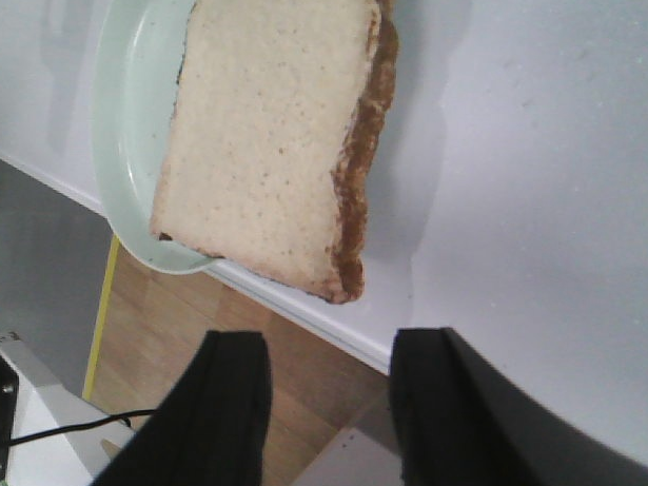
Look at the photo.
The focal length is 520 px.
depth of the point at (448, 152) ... 19.3 centimeters
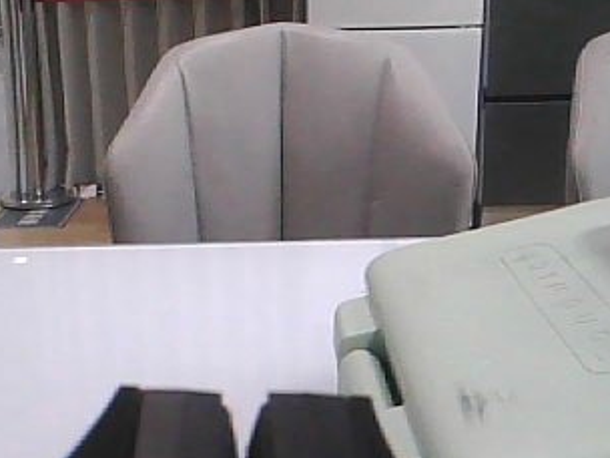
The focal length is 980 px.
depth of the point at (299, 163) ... 141.1 centimeters
